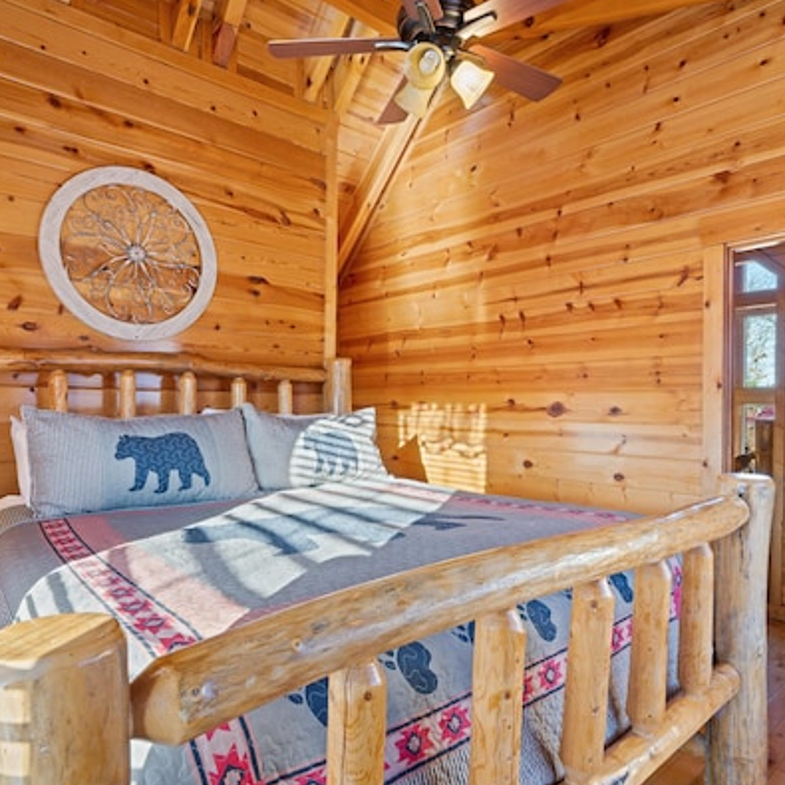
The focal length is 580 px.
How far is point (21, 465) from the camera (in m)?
2.08
